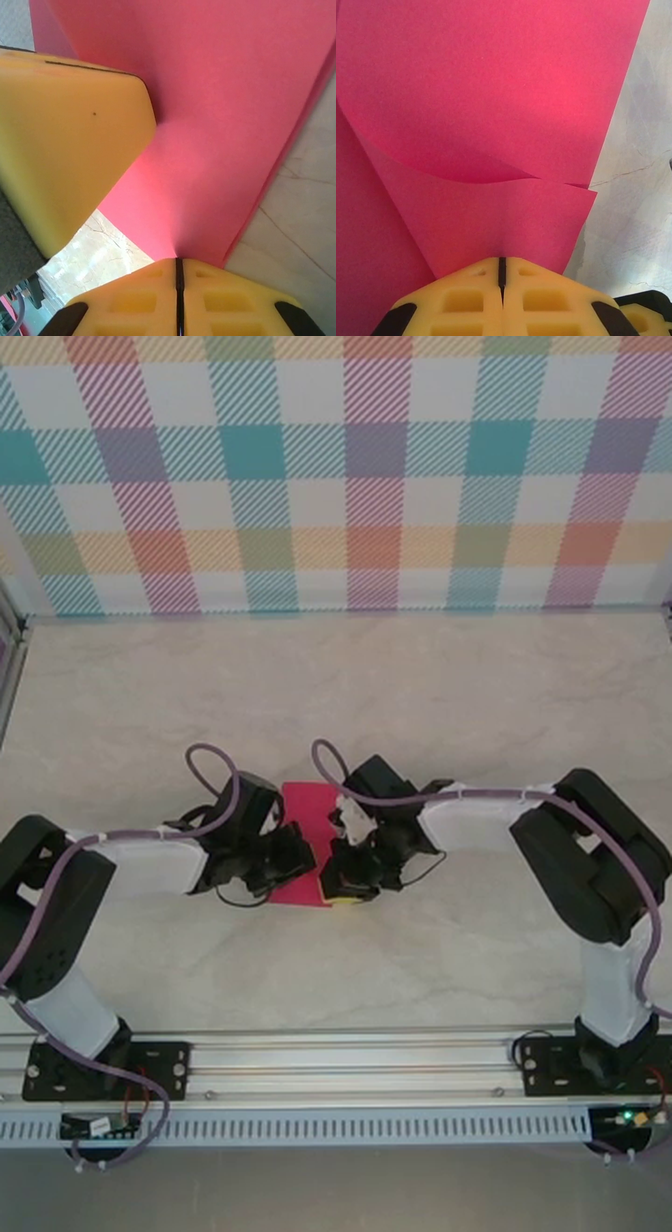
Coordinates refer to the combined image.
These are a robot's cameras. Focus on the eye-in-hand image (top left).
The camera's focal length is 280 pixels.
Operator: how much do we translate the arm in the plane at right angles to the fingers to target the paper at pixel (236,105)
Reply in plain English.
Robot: Shift 1.1 cm to the right and 5.9 cm up.
